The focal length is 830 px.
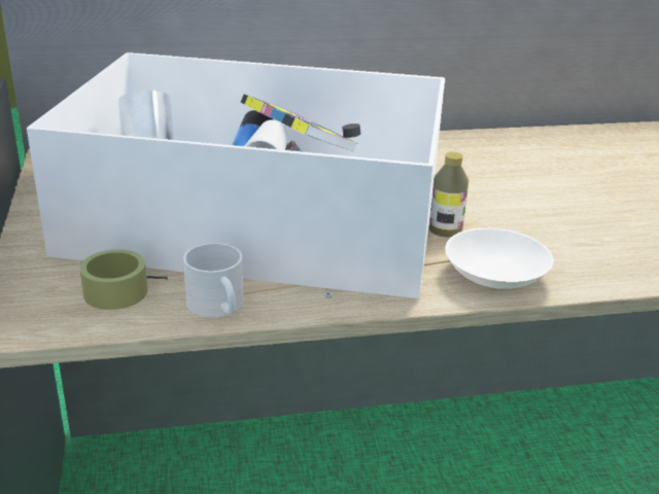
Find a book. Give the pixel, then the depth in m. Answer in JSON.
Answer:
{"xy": [299, 122], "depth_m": 1.352}

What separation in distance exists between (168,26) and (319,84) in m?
0.363

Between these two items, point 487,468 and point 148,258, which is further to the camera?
point 487,468

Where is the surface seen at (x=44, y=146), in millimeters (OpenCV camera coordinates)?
(-425, -150, 1239)

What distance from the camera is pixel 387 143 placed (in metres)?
1.571

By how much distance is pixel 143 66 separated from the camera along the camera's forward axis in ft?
5.169

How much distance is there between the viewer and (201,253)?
1.234 metres

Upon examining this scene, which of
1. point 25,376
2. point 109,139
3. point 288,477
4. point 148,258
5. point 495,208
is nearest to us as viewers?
point 109,139

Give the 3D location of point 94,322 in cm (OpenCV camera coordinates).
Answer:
(-33.6, 10.8, 118.6)

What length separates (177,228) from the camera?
1.272 m

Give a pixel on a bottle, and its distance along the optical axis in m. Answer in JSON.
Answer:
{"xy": [449, 198], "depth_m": 1.398}

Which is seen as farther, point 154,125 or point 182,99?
point 182,99

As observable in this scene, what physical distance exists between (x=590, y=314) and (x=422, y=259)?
285 millimetres

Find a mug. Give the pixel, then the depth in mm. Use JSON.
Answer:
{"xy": [146, 115], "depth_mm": 1401}

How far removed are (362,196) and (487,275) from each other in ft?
0.877

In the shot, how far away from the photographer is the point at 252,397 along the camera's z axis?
7.142 feet

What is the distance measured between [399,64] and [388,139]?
30.6 cm

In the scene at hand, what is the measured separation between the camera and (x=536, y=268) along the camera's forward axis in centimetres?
132.2

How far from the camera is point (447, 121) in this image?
1891 mm

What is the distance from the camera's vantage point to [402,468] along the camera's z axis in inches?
81.39
